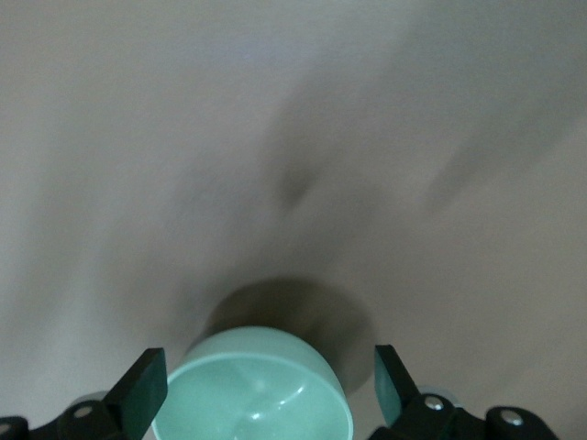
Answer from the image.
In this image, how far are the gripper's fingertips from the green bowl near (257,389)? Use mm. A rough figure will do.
127
